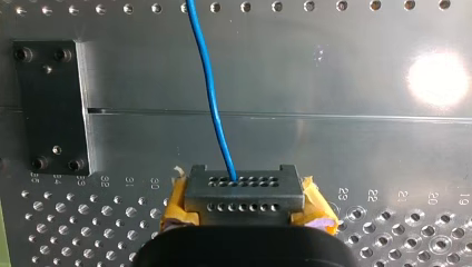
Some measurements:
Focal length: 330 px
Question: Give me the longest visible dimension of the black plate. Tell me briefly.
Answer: around 97 millimeters

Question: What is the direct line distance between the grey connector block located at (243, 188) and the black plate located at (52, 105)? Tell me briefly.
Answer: Looks like 193 millimeters.

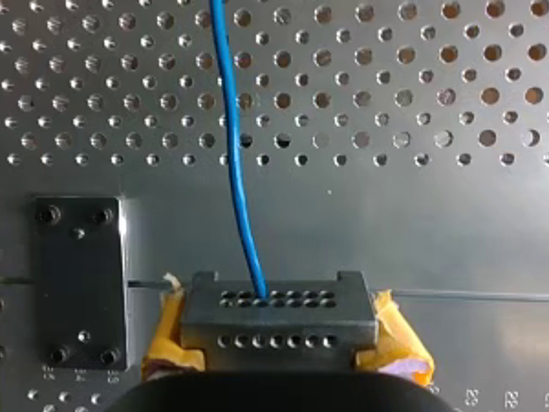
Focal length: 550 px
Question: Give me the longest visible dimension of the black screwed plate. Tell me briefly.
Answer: around 98 millimeters

